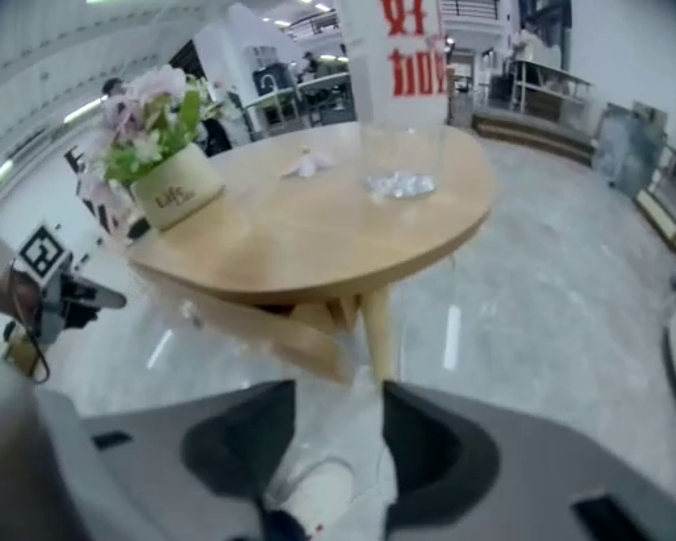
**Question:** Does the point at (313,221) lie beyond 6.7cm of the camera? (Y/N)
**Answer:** Y

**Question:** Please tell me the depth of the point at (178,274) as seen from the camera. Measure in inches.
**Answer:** 5.7in

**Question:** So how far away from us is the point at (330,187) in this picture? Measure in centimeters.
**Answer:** 18.1cm

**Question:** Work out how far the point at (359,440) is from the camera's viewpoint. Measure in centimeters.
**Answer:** 37.2cm

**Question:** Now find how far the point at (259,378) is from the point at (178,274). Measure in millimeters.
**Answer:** 515mm

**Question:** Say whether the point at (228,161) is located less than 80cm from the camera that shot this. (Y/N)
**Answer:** Y

